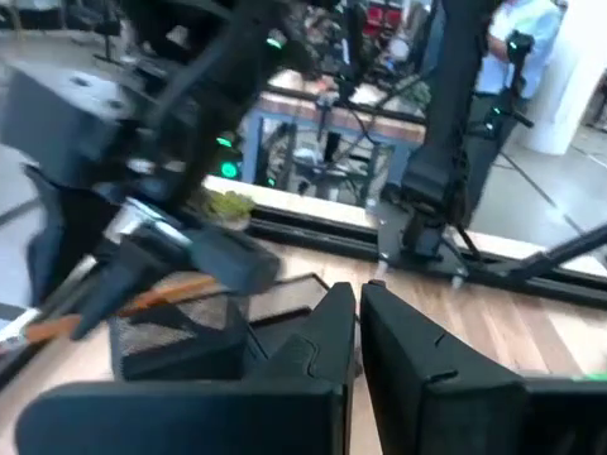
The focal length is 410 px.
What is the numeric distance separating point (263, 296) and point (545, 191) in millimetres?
3687

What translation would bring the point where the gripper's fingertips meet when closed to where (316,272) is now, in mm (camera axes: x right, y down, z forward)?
(2, 38, 426)

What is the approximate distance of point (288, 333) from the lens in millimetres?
421

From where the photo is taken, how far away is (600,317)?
1.761ft

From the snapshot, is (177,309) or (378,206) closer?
(177,309)

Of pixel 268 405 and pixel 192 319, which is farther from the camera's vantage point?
pixel 192 319

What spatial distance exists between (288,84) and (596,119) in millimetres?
4560

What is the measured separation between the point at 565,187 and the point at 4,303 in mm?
4036

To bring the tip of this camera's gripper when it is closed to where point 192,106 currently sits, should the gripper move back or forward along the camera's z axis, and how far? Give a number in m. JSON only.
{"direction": "forward", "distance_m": 0.114}

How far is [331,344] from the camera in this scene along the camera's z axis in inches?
2.76

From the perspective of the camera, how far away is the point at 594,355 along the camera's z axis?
0.465 metres

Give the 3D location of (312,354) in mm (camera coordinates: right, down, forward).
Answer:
(2, 21, 67)

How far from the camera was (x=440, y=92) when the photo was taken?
497mm

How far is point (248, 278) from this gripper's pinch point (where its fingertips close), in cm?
14.1

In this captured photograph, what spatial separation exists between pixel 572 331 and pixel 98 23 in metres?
6.185

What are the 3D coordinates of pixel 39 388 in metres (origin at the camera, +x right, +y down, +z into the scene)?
(-0.205, 0.126, 0.326)

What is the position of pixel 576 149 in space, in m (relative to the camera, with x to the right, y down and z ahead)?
(3.265, -0.932, 4.707)

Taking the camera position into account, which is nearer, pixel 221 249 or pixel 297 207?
pixel 221 249

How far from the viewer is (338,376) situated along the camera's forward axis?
2.34 inches

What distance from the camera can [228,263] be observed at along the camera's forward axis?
0.787 ft

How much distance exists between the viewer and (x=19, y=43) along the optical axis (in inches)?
182.36

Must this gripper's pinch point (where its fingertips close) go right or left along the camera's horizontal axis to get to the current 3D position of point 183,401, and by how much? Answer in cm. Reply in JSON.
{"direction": "left", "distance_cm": 2.6}

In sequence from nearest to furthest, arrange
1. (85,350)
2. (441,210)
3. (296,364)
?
1. (296,364)
2. (85,350)
3. (441,210)

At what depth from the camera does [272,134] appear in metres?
1.816

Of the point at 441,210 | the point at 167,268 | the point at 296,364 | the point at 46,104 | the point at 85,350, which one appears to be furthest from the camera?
the point at 441,210

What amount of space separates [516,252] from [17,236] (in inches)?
81.49

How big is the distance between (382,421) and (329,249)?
0.494 meters
